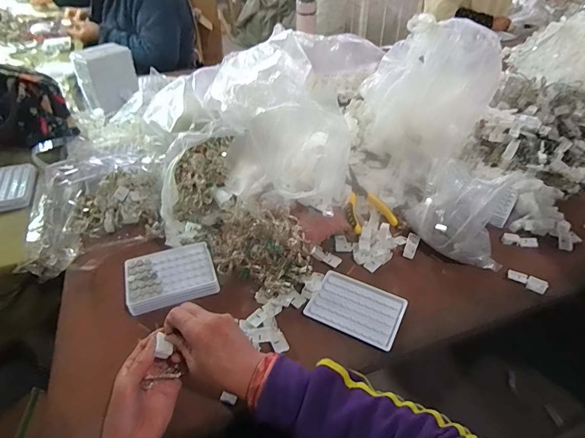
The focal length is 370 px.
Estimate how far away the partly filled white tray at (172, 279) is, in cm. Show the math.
Edge pixels: (125, 289), (213, 265)
True size ≈ 14.5 cm
Size in pixels = sqrt((213 - 125)^2 + (289 - 265)^2) = 91 px
Depth = focal length * true size / size in pixels = 370 * 14.5 / 91 = 59.0 cm
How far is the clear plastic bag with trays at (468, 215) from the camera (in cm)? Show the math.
Edge pixels: (435, 161), (497, 269)
True size ≈ 20.8 cm
Size in pixels = sqrt((497 - 435)^2 + (269 - 161)^2) = 125 px
Depth = focal length * true size / size in pixels = 370 * 20.8 / 125 = 61.6 cm
